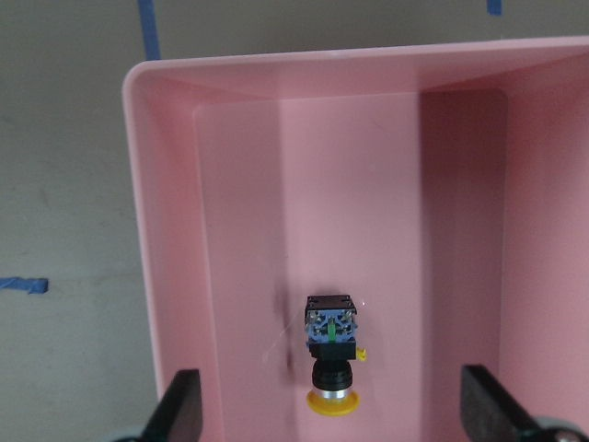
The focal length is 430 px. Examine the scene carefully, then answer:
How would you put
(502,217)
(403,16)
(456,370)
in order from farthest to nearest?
(456,370) → (502,217) → (403,16)

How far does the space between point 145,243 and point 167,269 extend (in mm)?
29

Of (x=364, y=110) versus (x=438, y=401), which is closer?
(x=364, y=110)

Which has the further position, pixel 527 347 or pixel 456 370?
pixel 456 370

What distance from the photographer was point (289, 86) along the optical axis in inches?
9.84

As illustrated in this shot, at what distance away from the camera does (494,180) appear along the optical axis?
0.30 m

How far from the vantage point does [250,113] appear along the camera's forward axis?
11.58 inches

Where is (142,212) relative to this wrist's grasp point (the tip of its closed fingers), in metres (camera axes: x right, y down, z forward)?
(-0.087, -0.063, 0.047)

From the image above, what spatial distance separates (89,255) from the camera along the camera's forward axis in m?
0.31

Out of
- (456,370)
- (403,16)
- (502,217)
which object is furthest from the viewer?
(456,370)

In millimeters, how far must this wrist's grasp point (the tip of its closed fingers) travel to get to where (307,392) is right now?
183

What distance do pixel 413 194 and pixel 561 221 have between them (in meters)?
0.09

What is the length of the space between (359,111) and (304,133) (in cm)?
4.1

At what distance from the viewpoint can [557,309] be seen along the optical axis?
26.3cm

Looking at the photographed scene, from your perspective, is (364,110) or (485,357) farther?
(485,357)

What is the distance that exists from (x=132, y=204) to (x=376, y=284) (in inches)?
7.32

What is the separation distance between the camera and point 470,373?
0.14 m

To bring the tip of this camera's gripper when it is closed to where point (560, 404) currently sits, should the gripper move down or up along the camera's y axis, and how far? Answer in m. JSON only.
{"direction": "down", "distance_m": 0.056}

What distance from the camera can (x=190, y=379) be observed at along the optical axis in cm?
13.6

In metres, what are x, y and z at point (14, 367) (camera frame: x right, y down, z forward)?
(-0.218, 0.113, 0.329)

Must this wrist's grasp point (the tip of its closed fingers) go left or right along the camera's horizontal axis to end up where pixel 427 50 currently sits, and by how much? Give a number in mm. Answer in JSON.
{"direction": "right", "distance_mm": 46}

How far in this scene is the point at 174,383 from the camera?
0.13m

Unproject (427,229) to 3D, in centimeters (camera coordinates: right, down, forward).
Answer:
(9.5, 0.5, 30.9)

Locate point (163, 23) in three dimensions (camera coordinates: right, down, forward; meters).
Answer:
(-0.089, -0.134, 0.286)

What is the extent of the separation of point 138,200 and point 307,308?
0.14 metres

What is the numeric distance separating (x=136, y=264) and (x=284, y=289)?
0.11 m

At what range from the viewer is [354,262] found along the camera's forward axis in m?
0.31
